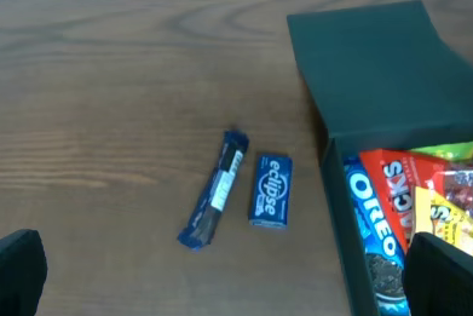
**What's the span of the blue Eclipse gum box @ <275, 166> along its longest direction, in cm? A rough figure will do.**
It measures roughly 8 cm.

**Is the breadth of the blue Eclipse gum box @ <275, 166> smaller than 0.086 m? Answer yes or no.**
Yes.

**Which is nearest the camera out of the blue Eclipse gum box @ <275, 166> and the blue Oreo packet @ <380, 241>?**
Looks like the blue Oreo packet.

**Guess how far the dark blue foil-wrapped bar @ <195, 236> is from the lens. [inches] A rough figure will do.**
About 16 in from the camera.

